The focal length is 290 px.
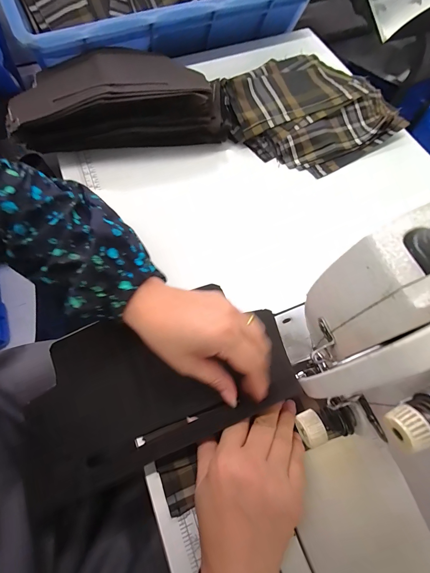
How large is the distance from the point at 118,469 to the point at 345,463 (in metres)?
0.217

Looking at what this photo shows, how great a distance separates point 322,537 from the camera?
0.867 ft

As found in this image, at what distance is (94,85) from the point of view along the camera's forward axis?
0.394 meters

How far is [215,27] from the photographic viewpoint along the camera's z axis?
1.696 feet

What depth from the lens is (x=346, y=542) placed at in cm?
26.3

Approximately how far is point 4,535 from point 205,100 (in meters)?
0.508

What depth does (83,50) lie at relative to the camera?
0.460 metres

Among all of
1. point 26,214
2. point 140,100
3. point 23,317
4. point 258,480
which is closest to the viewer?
point 258,480

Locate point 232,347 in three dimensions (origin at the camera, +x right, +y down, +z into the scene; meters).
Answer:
(0.015, 0.050, 0.239)

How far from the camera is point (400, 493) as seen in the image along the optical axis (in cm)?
27.2

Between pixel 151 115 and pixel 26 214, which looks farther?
pixel 151 115

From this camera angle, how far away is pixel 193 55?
0.537 metres

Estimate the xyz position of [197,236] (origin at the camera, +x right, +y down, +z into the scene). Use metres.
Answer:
(-0.029, -0.083, 0.480)

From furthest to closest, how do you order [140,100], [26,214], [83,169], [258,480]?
[83,169] → [140,100] → [26,214] → [258,480]

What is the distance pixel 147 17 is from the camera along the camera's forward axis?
1.501 ft

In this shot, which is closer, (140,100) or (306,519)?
(306,519)

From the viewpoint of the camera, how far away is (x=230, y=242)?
48.0 cm

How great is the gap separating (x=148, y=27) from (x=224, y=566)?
0.687m

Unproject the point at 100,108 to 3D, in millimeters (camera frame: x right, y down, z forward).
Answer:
(-149, -232, 376)

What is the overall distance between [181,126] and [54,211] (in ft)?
0.765

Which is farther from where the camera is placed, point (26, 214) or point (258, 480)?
point (26, 214)

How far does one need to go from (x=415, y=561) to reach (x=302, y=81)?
0.603 m

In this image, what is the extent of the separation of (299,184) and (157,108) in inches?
8.98
